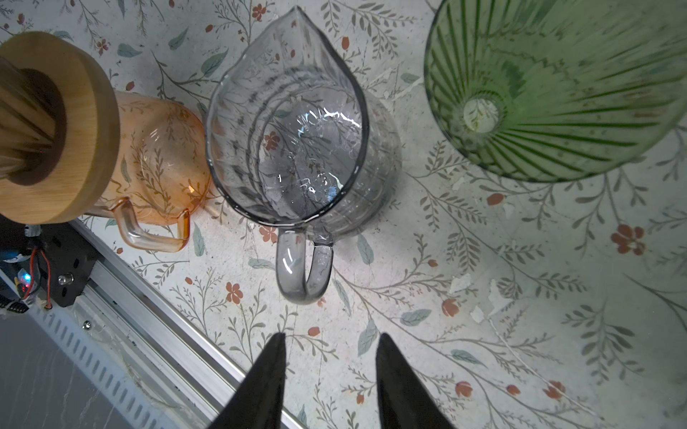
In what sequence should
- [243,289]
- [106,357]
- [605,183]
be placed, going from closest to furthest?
[605,183]
[243,289]
[106,357]

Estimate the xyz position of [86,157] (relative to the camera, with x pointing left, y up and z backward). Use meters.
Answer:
(0.128, 0.025, -0.125)

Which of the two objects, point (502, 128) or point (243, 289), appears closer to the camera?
point (502, 128)

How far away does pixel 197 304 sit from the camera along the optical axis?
22.9cm

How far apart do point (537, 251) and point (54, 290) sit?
0.454m

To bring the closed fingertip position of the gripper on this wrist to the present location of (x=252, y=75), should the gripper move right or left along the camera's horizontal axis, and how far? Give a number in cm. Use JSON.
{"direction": "left", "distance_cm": 3.7}

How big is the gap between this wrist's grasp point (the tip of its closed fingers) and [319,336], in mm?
119

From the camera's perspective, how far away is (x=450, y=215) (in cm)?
17.6

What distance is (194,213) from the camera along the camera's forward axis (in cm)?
22.8

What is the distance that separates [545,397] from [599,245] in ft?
0.338

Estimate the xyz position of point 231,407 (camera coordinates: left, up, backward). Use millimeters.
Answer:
(25, -46, -59)

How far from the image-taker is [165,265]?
23.6cm

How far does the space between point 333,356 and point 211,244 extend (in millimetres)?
143

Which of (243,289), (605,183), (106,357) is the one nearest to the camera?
(605,183)

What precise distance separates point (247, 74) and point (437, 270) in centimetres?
17.0

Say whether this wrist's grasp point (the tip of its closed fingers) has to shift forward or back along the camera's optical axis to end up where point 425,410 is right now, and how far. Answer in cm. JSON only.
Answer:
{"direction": "back", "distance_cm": 3.4}

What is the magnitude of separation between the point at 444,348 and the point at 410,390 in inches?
5.45

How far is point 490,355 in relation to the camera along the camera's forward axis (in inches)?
6.79

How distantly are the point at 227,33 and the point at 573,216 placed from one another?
30.0 centimetres

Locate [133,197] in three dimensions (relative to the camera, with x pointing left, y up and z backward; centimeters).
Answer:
(13.1, 0.7, -16.0)

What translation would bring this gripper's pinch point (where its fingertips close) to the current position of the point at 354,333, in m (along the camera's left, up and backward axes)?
(-0.020, -0.044, -0.101)

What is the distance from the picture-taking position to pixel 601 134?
10.0 centimetres

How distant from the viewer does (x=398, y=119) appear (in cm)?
18.3

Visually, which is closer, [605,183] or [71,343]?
[605,183]

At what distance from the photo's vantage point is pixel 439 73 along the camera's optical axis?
0.114m

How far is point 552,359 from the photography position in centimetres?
16.4

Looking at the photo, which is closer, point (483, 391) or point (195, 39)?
point (483, 391)
